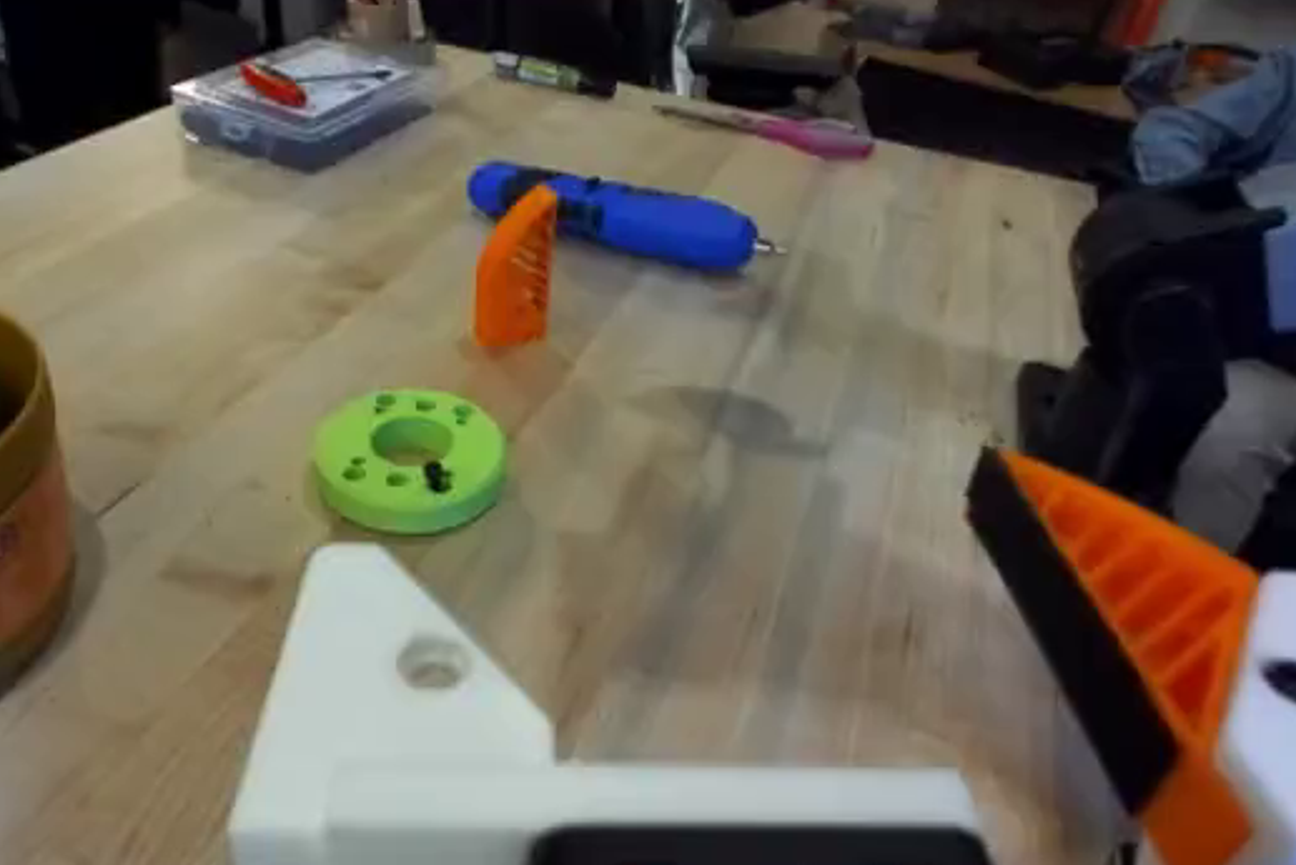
Query: Does the light green disc fit in 4 cm of space side to side? Answer yes or no.
Result: no
Query: Estimate the distance between the camera and the light green disc. Measure in centimetres.
Result: 44.3 cm or so.
